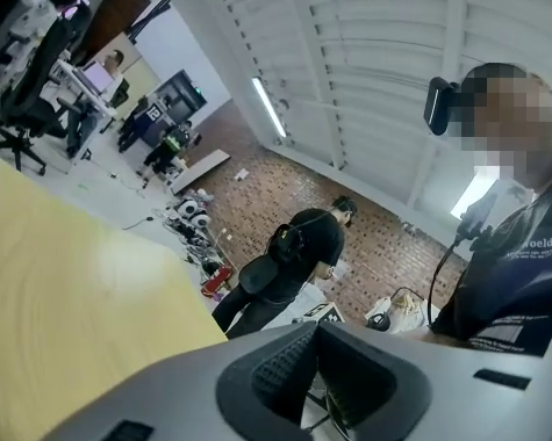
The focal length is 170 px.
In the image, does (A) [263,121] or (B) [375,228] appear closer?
(B) [375,228]

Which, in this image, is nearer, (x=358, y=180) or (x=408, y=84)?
(x=408, y=84)

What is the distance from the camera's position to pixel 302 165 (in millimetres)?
3319

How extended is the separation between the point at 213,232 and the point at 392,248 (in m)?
3.143

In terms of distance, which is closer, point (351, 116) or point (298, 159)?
point (351, 116)

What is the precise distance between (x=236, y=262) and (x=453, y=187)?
325.7cm

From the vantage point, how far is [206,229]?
3.613 metres

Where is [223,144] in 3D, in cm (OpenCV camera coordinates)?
(-160.9, -227.1, 516.1)

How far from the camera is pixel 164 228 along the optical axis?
2313 mm

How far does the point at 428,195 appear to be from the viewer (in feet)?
5.896

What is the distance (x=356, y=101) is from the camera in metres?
1.729

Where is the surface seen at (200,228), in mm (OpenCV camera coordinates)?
(-1530, 139, 3538)

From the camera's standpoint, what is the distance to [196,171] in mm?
4412

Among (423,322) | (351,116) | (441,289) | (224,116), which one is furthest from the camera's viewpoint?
(224,116)

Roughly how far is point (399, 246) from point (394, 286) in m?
0.527

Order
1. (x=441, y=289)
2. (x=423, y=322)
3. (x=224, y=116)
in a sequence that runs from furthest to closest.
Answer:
(x=224, y=116) → (x=441, y=289) → (x=423, y=322)

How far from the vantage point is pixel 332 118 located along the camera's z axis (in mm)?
2193

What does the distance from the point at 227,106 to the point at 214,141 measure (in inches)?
101.48

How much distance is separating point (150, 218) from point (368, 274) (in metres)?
2.881

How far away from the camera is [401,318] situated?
1231 mm

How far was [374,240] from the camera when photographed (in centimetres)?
207.2

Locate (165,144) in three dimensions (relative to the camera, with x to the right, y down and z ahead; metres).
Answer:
(-1.954, -1.322, 2.843)

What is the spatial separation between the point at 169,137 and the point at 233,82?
1.467m
